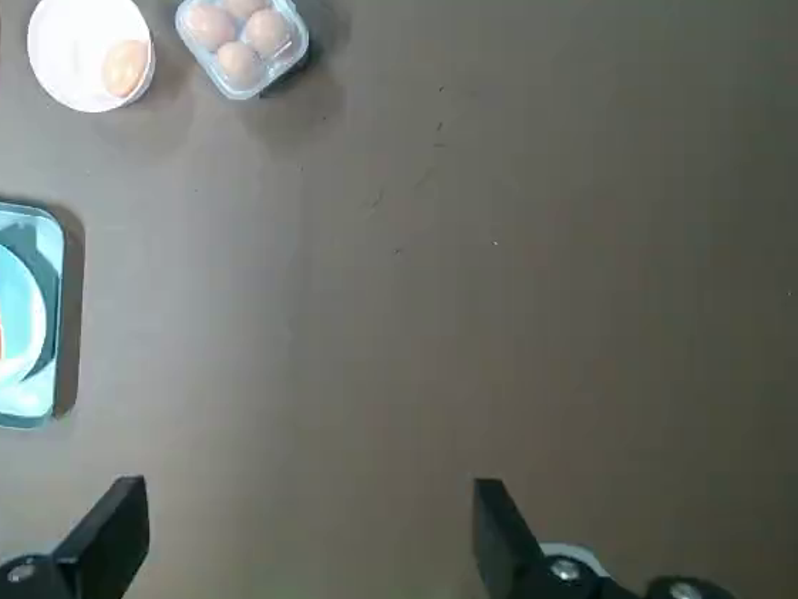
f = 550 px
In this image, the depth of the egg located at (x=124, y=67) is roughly 20.9 inches.
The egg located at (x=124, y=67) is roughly 1.7 inches across.
